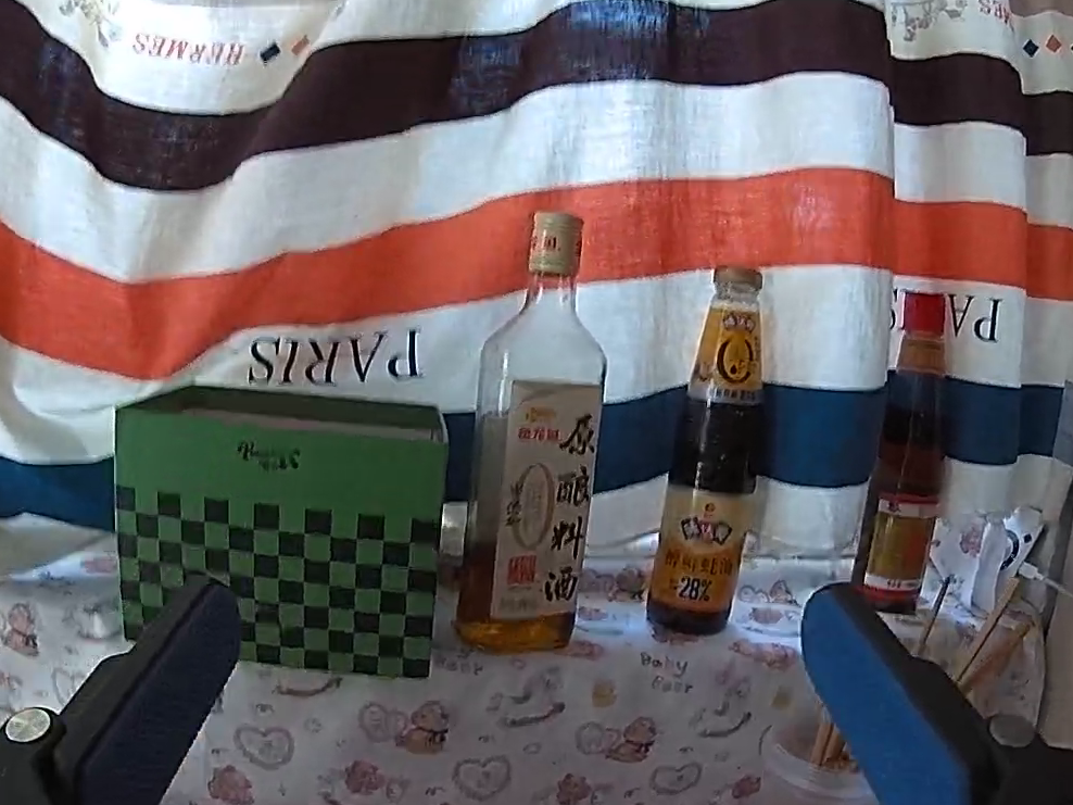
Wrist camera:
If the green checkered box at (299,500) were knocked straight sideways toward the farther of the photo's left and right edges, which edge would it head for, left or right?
Right
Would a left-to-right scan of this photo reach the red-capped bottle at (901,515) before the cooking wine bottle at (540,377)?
No
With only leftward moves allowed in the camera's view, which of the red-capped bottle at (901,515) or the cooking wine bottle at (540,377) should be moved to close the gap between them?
The red-capped bottle
